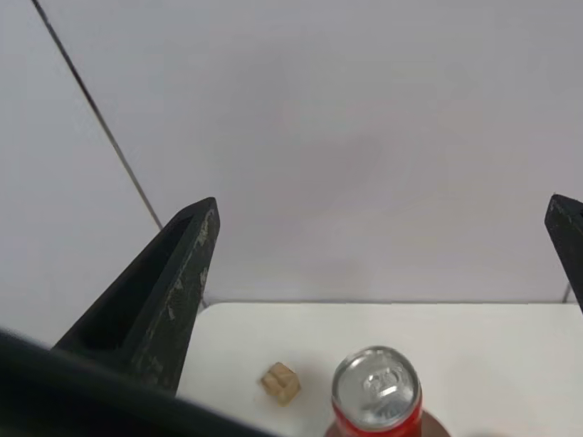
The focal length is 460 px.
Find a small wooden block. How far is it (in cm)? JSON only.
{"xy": [280, 385], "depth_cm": 43.5}
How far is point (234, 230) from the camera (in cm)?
46.2
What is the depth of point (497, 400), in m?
0.417
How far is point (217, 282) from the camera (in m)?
0.526
